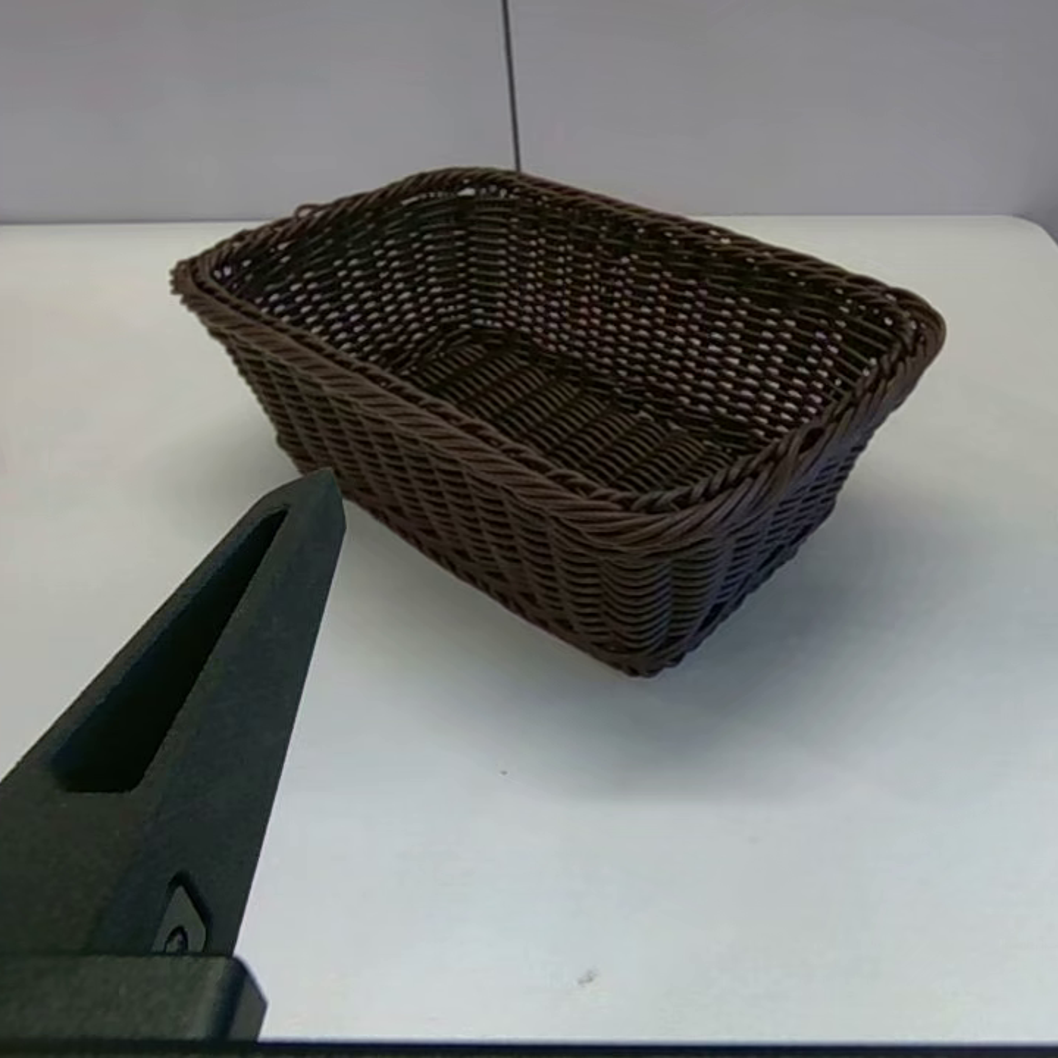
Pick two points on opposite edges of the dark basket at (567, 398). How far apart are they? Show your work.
Physical span ~ 19.4 cm
Edges: (402, 537), (628, 204)
Span in the image = sqrt((628 - 402)**2 + (537 - 204)**2) = 402 px
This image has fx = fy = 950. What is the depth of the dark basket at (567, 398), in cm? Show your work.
Depth = focal length * physical span / span in the image = 950 * 19.4 / 402 = 45.8 cm
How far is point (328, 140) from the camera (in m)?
0.680
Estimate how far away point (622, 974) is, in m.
0.271
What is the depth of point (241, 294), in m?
0.441
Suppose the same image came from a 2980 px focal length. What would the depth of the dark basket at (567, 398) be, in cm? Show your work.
Depth = focal length * physical span / span in the image = 2980 * 19.4 / 402 = 143.8 cm
